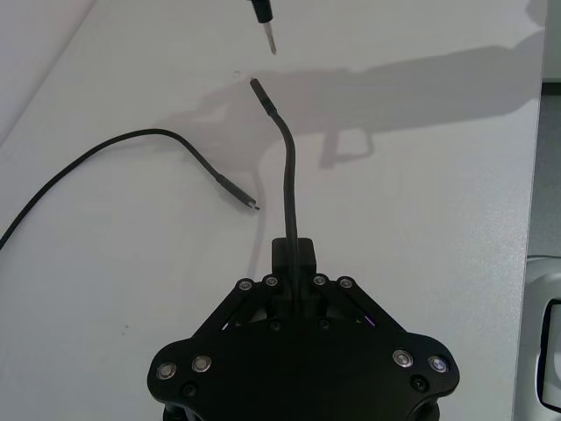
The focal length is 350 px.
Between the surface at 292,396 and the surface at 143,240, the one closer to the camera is the surface at 292,396.
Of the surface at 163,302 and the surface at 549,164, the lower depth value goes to the surface at 163,302.
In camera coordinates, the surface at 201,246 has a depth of 26 cm.
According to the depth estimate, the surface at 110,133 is 34 cm from the camera.
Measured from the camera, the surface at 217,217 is 27 cm away.
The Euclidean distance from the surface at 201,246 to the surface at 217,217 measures 3 cm.
